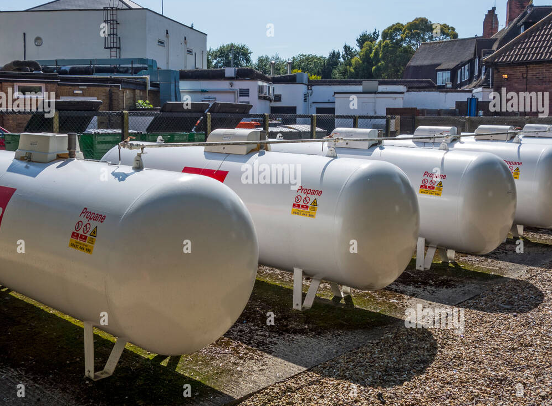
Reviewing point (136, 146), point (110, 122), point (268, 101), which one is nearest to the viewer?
point (136, 146)

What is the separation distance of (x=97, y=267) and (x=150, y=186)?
0.83m

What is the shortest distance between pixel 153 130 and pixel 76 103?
329 cm

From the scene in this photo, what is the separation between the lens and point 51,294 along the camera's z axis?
5.65 m

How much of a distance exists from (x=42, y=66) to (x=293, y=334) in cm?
4483

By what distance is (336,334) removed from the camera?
7.07 m

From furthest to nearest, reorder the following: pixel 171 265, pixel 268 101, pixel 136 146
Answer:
pixel 268 101, pixel 136 146, pixel 171 265

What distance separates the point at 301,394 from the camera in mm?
5556

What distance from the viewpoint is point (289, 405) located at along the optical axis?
5340 millimetres

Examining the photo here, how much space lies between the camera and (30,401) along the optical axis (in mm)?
5230

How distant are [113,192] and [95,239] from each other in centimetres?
48

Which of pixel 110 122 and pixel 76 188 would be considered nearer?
pixel 76 188

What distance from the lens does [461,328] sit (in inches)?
292

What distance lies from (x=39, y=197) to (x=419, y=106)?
160 ft

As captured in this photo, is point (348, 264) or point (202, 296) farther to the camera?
point (348, 264)

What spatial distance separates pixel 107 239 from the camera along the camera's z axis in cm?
499

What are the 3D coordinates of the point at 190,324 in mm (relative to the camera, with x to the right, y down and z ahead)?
(-739, 1044, 5076)

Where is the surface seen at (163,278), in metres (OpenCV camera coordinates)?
(-0.93, 0.62, 4.87)

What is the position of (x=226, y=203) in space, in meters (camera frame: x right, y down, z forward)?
(-0.44, 0.01, 5.29)

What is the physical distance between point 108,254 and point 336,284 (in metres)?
3.85

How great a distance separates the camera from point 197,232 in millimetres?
5015

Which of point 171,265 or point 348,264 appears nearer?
point 171,265

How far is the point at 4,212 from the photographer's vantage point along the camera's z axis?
6117 millimetres
